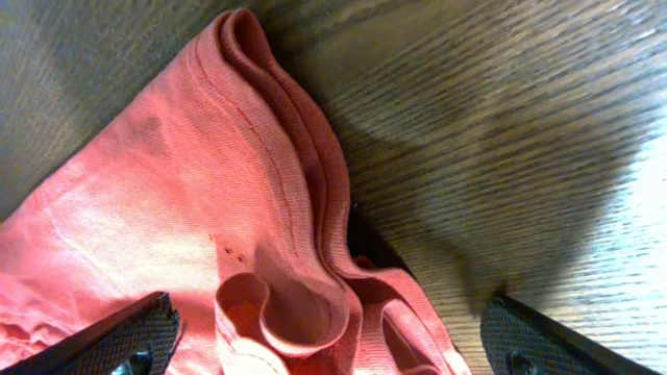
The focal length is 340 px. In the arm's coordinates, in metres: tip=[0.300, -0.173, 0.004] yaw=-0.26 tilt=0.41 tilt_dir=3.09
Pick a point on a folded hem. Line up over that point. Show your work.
Folded hem: at (281, 208)
Spot straight below the gripper: (331, 307)
Offset right in the picture ≈ -0.016 m
Offset up in the picture ≈ 0.027 m
Picture right, in the arm's axes = (cos(yaw), sin(yaw)) = (cos(-0.26), sin(-0.26)) = (0.966, -0.257)
Picture up, in the arm's axes = (-sin(yaw), cos(yaw)) = (0.257, 0.966)
Move = offset right * picture right + offset up * picture up = -0.016 * (0.966, -0.257) + 0.027 * (0.257, 0.966) = (-0.009, 0.030) m
Goal = tip + move = (0.300, -0.173) + (-0.009, 0.030) = (0.291, -0.143) m
Distance to move = sqrt((-0.009)^2 + 0.030^2) = 0.031 m
Lined up to begin with (within 0.02 m)? 0.031 >= 0.02, so no
